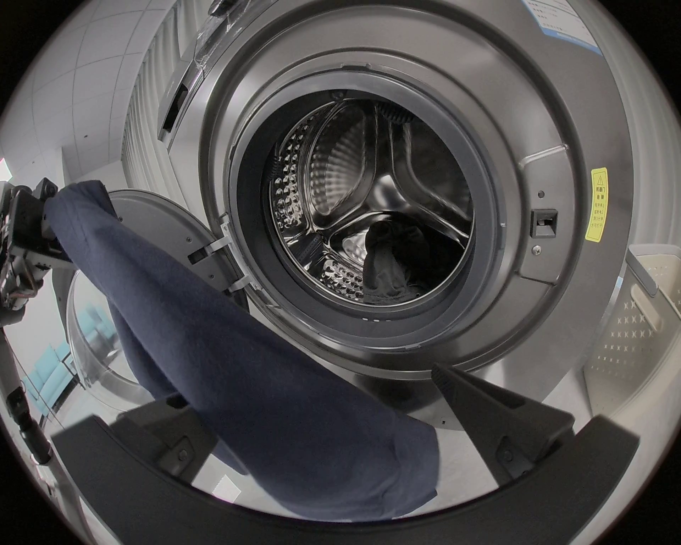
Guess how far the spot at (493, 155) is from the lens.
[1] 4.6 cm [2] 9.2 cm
[2] 9.2 cm
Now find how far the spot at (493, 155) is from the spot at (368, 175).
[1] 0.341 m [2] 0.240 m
[1] 0.341 m
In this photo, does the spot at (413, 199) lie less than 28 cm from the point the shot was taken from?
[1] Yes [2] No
[2] No
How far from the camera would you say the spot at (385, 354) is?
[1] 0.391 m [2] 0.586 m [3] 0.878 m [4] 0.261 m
[4] 0.261 m
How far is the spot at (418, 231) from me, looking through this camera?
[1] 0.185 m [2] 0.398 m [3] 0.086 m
[2] 0.398 m
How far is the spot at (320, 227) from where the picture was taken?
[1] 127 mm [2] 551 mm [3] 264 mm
[2] 551 mm
